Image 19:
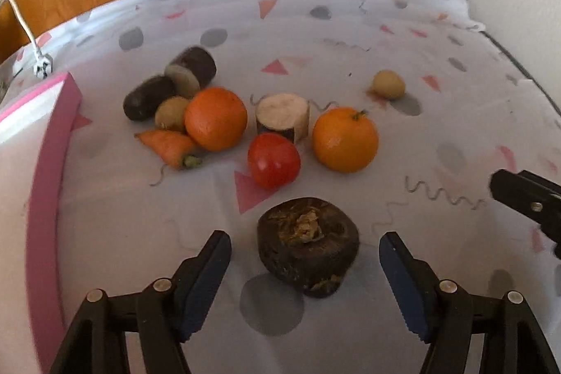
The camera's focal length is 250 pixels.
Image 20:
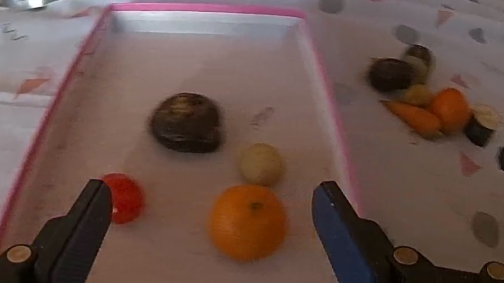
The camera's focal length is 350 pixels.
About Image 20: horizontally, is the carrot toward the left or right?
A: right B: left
A
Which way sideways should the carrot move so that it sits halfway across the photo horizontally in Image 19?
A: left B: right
B
